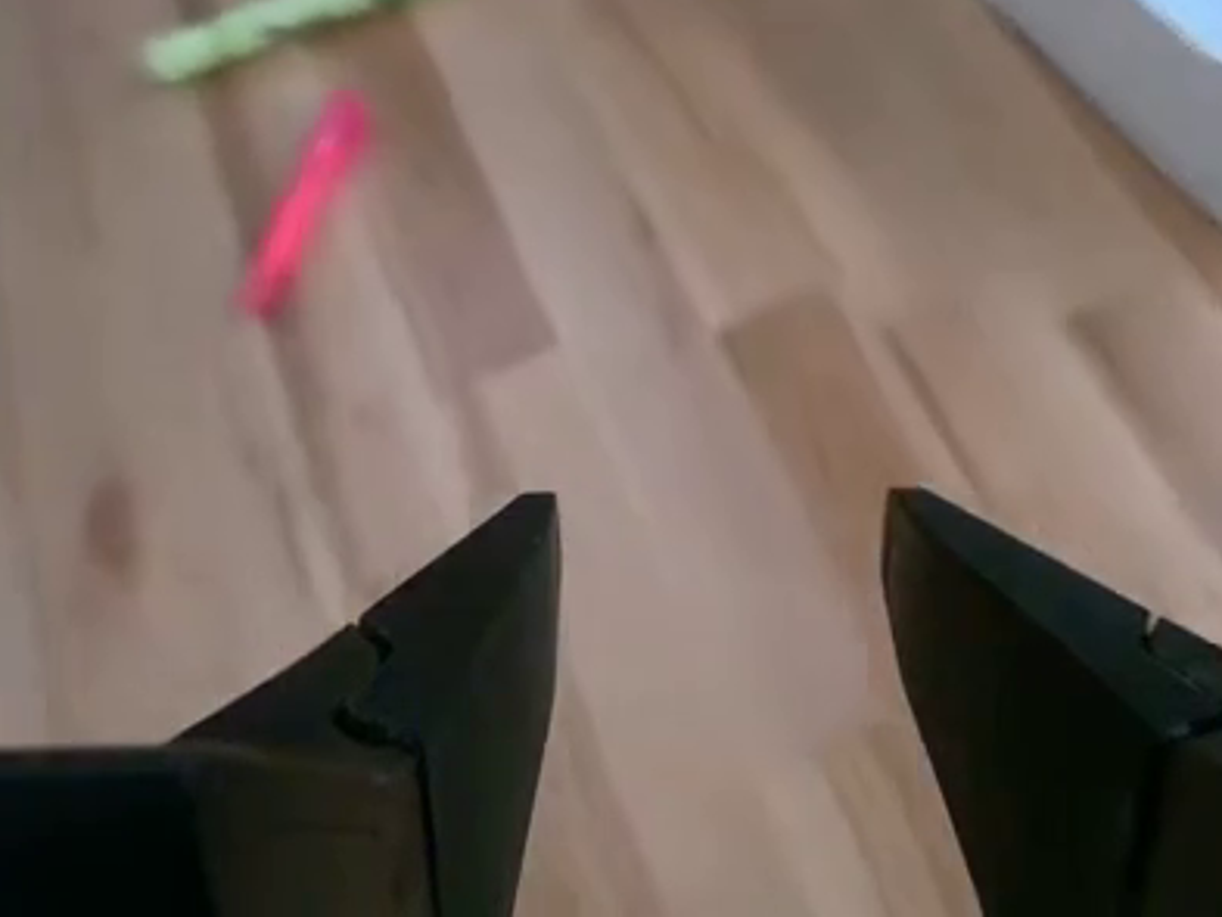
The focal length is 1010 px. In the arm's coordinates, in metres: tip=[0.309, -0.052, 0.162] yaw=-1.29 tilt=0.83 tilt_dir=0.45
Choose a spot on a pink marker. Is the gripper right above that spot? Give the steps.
Pink marker: pixel (340, 138)
Spot straight below the gripper: (800, 713)
Error right in the image ≈ -0.147 m
Error up in the image ≈ 0.193 m
Image right, in the arm's axes = (cos(yaw), sin(yaw)) = (cos(-1.29), sin(-1.29)) = (0.277, -0.961)
Image up, in the arm's axes = (-sin(yaw), cos(yaw)) = (0.961, 0.277)
Move = error right × image right + error up × image up = -0.147 × (0.277, -0.961) + 0.193 × (0.961, 0.277) = (0.145, 0.195) m
New position = tip + move = (0.309, -0.052) + (0.145, 0.195) = (0.454, 0.143) m
Length of the move = √(0.145² + 0.195²) = 0.243 m
Lined up (within 0.02 m)? 0.243 ≥ 0.02, so no
